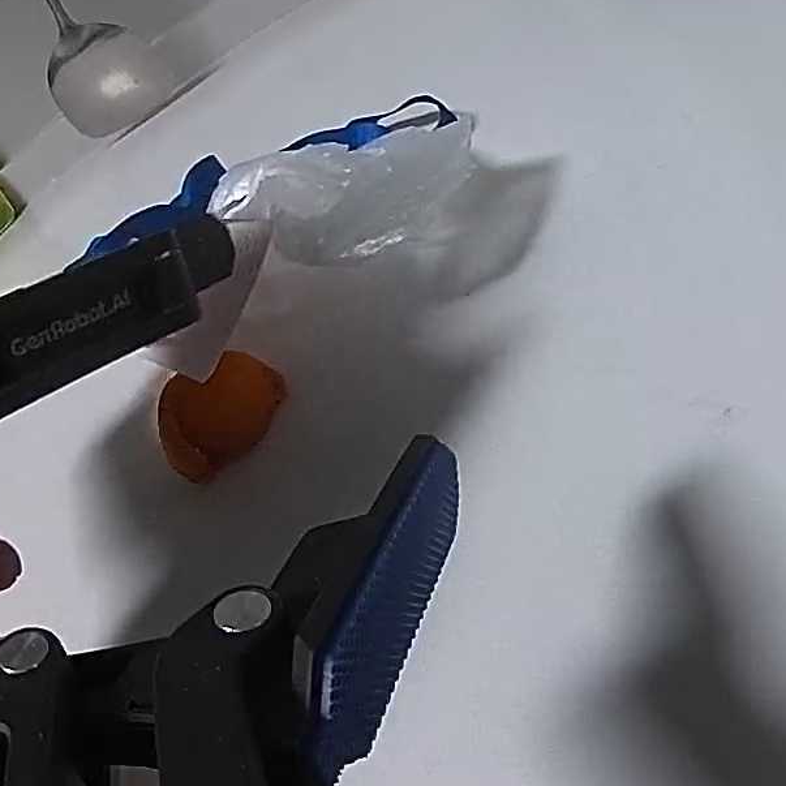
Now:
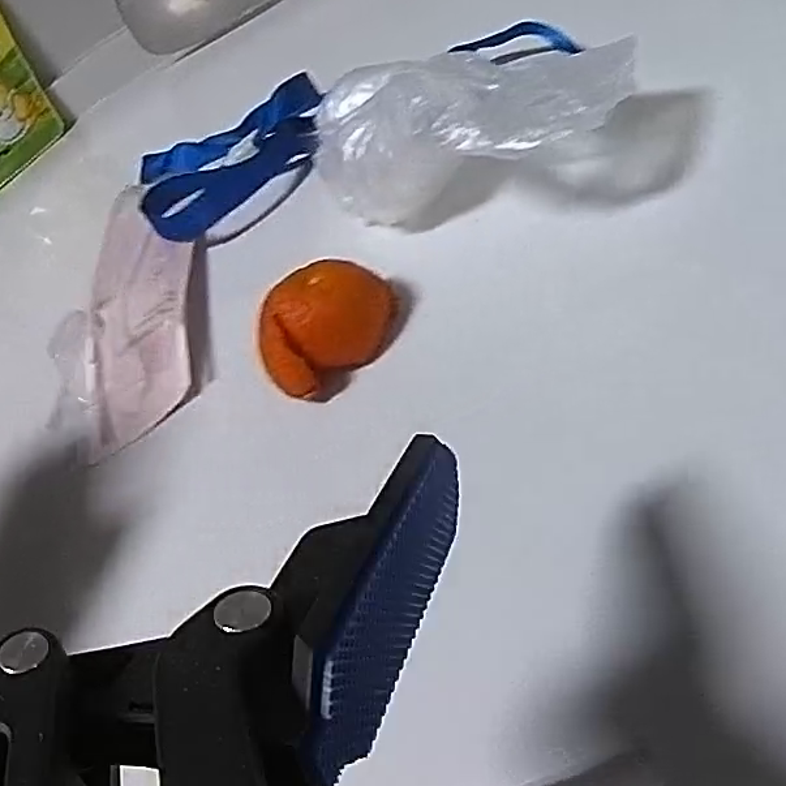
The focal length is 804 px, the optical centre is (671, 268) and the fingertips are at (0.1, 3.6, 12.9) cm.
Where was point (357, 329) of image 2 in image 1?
[246, 419]
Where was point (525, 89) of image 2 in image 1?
[374, 182]
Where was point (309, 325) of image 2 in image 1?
[202, 415]
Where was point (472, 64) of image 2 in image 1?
[331, 157]
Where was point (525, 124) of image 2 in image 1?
[376, 218]
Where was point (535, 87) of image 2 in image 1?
[382, 180]
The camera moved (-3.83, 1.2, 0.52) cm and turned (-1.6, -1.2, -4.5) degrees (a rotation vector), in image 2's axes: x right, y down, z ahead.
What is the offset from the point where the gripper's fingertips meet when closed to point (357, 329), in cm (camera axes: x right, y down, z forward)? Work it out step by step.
Same point in image 1: (246, 419)
Lens distortion: too large to triangulate
Depth ≈ 20.8 cm
Right of the camera ≈ -8.6 cm
Down from the camera ≈ 1.7 cm
Offset = (right, down, depth) − fingertips = (-8.6, 1.7, 20.8) − (0.1, 3.6, 12.9) = (-8.7, -1.9, 7.9) cm
Is that point where the fingertips would close? no
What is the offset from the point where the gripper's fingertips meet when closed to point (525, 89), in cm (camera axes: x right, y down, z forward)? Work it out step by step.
Same point in image 1: (374, 182)
Lens distortion: too large to triangulate
Depth ≈ 21.5 cm
Right of the camera = (x − centre x) × depth ÷ focal length = (525 − 671) × 21.5 ÷ 804 = -3.9 cm
Down from the camera = (y − centre y) × depth ÷ focal length = (89 − 268) × 21.5 ÷ 804 = -4.8 cm
Offset = (right, down, depth) − fingertips = (-3.9, -4.8, 21.5) − (0.1, 3.6, 12.9) = (-4.0, -8.4, 8.6) cm
Is that point where the fingertips would close? no
